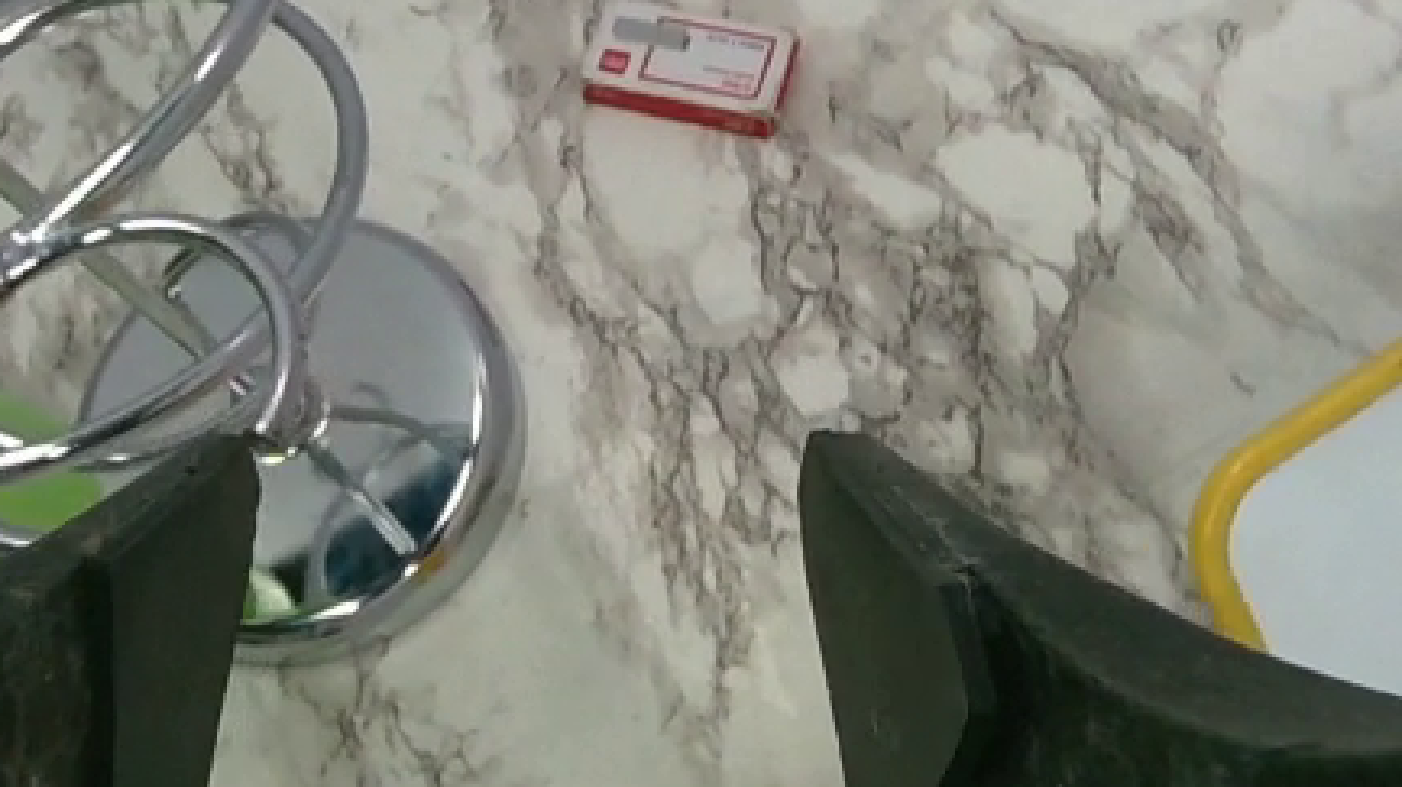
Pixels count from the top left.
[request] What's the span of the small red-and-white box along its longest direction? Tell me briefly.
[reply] Maybe 7.0 cm.
